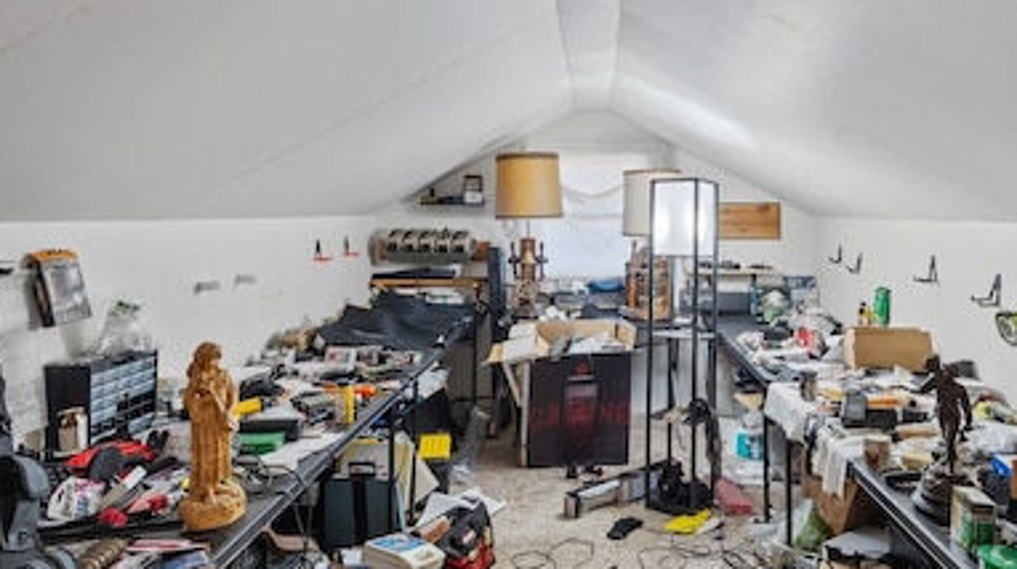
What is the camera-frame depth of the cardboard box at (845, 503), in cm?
268.9
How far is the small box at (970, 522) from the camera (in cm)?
155.3
